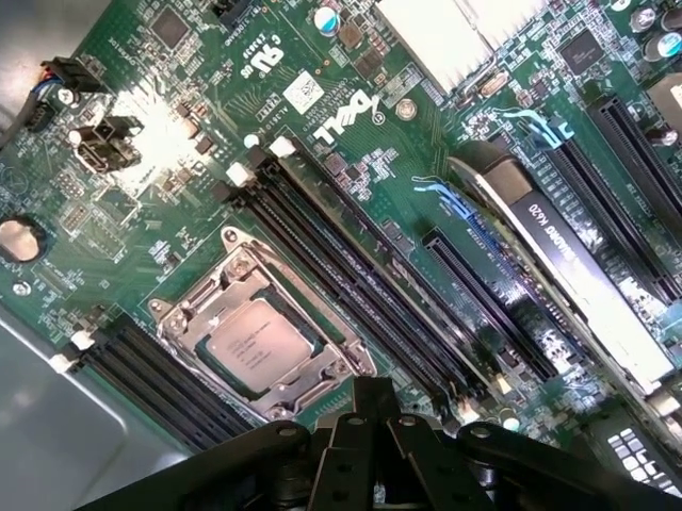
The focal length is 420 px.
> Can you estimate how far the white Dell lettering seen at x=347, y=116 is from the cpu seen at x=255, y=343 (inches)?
About 4.4 inches.
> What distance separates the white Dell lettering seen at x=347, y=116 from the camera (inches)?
Around 6.7 inches.
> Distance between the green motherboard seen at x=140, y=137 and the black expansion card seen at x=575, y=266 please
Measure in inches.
About 6.9 inches.
